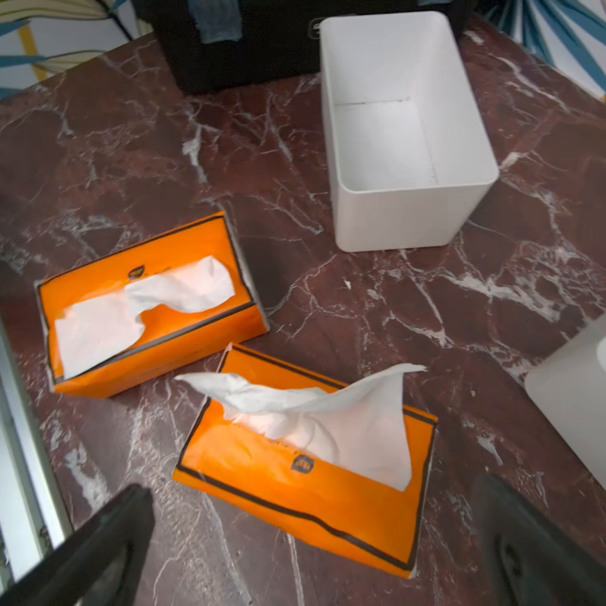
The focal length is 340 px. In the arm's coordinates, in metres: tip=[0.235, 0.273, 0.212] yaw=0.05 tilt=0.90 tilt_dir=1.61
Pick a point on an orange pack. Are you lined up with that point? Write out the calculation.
Orange pack: at (182, 337)
Going straight down, the gripper lands at: (307, 480)
Error right in the picture ≈ -0.093 m
Error up in the picture ≈ 0.087 m
Picture right, in the arm's axes = (cos(yaw), sin(yaw)) = (cos(0.05), sin(0.05)) = (0.999, 0.050)
Picture up, in the arm's axes = (-sin(yaw), cos(yaw)) = (-0.050, 0.999)
Move = error right × picture right + error up × picture up = -0.093 × (0.999, 0.050) + 0.087 × (-0.050, 0.999) = (-0.097, 0.082) m
Target = tip + move = (0.235, 0.273) + (-0.097, 0.082) = (0.138, 0.355) m
Length of the move = √((-0.097)² + 0.082²) = 0.127 m
Lined up (within 0.02 m)? 0.127 ≥ 0.02, so no
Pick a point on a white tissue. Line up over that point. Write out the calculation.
White tissue: at (98, 326)
Going straight down, the gripper lands at: (307, 480)
Error right in the picture ≈ -0.151 m
Error up in the picture ≈ 0.091 m
Picture right, in the arm's axes = (cos(yaw), sin(yaw)) = (cos(0.05), sin(0.05)) = (0.999, 0.050)
Picture up, in the arm's axes = (-sin(yaw), cos(yaw)) = (-0.050, 0.999)
Move = error right × picture right + error up × picture up = -0.151 × (0.999, 0.050) + 0.091 × (-0.050, 0.999) = (-0.155, 0.083) m
Target = tip + move = (0.235, 0.273) + (-0.155, 0.083) = (0.080, 0.356) m
Length of the move = √((-0.155)² + 0.083²) = 0.176 m
Lined up to begin with (within 0.02 m)? 0.176 ≥ 0.02, so no
